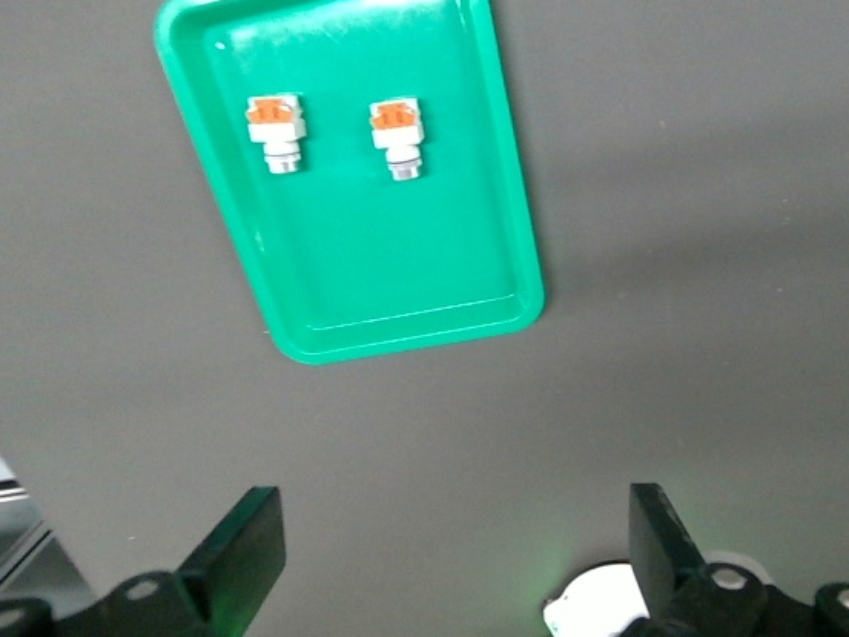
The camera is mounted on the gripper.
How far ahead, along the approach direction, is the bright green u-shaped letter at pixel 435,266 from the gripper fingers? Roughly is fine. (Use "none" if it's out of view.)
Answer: none
Tell me the distance between the camera and the tray at pixel 415,254. Roughly is fine. (Use "none" if it's out of view.)
Answer: I'd estimate 56 centimetres.
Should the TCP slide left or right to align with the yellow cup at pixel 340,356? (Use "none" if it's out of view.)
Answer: none
